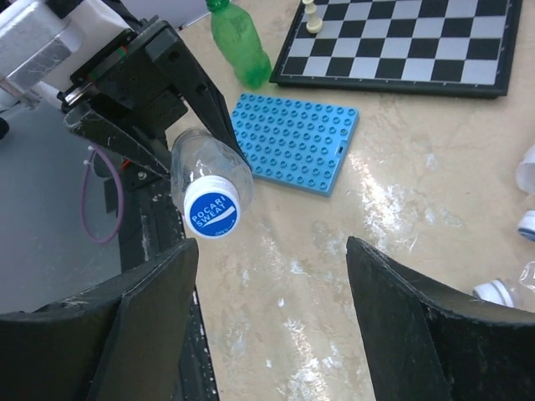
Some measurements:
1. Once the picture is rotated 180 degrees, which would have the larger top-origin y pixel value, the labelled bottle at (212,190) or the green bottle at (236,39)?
the green bottle
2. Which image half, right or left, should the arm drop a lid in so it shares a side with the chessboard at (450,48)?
right
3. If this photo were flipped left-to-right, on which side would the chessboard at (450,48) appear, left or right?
left
